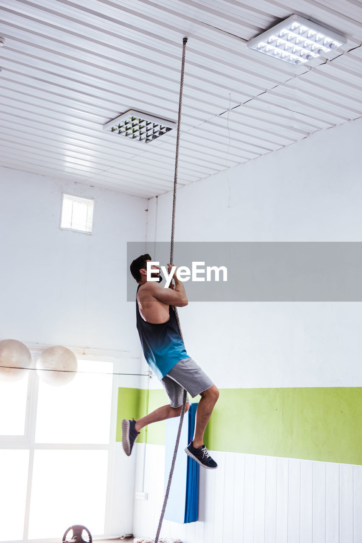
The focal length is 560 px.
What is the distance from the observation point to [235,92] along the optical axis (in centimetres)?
471

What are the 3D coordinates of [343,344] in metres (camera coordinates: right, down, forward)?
(1.36, 0.61, 4.67)

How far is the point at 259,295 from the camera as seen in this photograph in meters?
5.55

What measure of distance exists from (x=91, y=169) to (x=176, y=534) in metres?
4.18

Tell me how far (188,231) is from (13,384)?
2644 millimetres

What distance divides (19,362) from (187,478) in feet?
6.92

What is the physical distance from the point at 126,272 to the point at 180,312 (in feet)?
3.25

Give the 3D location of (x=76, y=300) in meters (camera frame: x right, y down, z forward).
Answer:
(-1.26, 0.35, 6.73)

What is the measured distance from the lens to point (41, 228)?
658 cm

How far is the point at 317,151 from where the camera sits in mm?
5199

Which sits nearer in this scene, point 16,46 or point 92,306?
point 16,46

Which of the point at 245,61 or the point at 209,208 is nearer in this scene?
the point at 245,61

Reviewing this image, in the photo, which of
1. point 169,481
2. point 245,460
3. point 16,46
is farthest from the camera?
point 245,460

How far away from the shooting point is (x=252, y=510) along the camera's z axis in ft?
17.0

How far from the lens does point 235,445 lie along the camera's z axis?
5.51 m

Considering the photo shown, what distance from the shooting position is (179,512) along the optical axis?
224 inches

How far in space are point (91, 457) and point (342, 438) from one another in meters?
3.25

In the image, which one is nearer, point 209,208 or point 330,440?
point 330,440

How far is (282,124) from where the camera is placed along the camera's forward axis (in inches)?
205

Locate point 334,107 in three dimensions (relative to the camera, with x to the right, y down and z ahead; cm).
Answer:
(131, -141, 478)

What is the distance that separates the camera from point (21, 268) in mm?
6375

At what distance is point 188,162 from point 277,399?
2.74 meters

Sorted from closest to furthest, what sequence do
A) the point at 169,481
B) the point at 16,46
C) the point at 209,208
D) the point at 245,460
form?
the point at 169,481 < the point at 16,46 < the point at 245,460 < the point at 209,208
